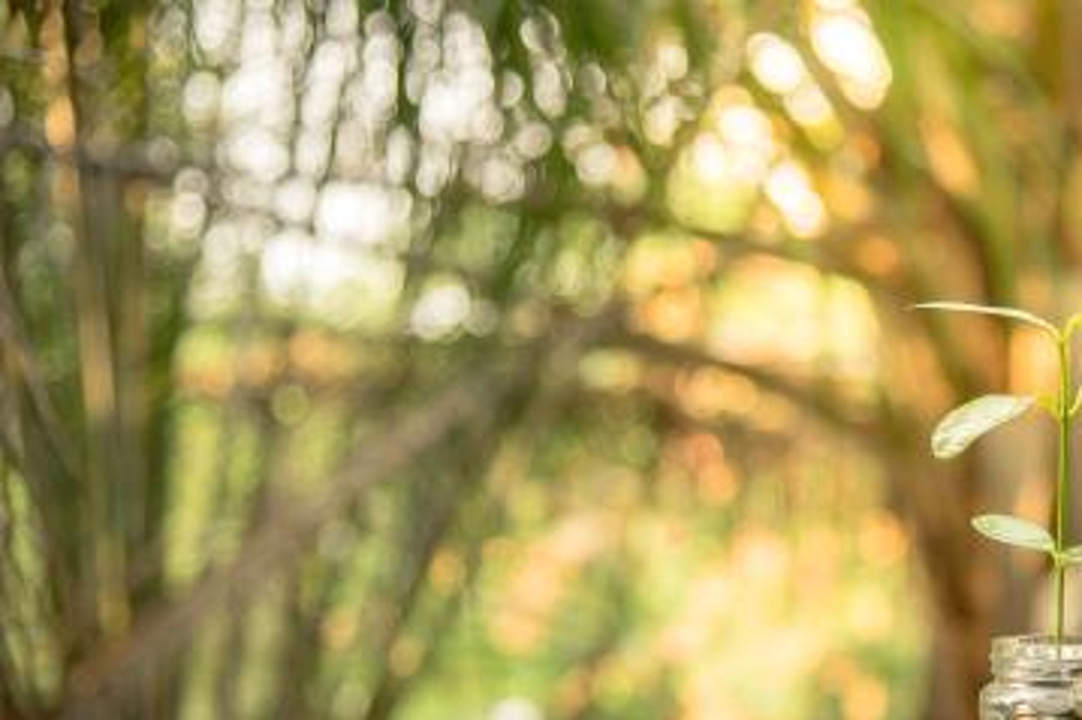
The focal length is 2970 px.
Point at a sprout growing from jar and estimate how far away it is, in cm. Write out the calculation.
Position in the image: (1062, 417)
Endpoints: (1056, 637), (1068, 317)
Apparent size = sqrt((1068 - 1056)^2 + (637 - 317)^2) = 320 px
Physical size: about 11.8 cm
Distance from the camera = focal length * physical size / apparent size = 2970 * 11.8 / 320 = 109.5 cm
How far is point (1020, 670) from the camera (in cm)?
107.8
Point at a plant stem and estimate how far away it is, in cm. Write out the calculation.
Position in the image: (1062, 489)
Endpoints: (1059, 643), (1065, 341)
Apparent size = sqrt((1065 - 1059)^2 + (643 - 341)^2) = 302 px
Physical size: about 11.0 cm
Distance from the camera = focal length * physical size / apparent size = 2970 * 11.0 / 302 = 108.2 cm
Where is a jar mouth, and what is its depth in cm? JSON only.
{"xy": [1068, 655], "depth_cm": 107.2}
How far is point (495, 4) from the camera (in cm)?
137.6
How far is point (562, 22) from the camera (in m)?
1.43
